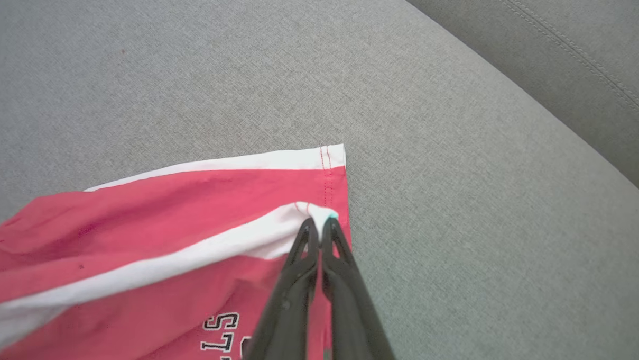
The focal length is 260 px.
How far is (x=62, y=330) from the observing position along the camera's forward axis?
17.4 cm

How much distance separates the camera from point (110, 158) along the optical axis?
238mm

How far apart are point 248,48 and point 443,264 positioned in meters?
0.278

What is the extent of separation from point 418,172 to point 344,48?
0.496 ft

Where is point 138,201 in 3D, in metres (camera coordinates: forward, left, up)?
(0.197, 0.140, -0.017)

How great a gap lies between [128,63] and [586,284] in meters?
0.484

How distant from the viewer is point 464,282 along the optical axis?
0.213 m

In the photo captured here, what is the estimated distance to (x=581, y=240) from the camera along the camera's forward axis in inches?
9.05

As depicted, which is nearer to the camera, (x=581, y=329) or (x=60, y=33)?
(x=581, y=329)

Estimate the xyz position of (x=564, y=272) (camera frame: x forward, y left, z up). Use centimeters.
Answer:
(22.0, -21.1, -8.0)

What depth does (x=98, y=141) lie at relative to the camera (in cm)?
24.3

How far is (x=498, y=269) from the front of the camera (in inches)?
8.54

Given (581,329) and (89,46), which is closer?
(581,329)

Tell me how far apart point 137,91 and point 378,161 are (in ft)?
0.816

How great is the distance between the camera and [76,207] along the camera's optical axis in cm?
19.4

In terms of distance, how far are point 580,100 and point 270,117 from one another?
387 mm

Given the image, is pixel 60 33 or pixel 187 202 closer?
pixel 187 202

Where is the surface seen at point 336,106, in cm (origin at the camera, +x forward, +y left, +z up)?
(25.3, -1.7, 7.2)

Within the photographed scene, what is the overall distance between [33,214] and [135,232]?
0.083 meters

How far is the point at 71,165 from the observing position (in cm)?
23.8

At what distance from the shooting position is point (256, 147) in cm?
23.9
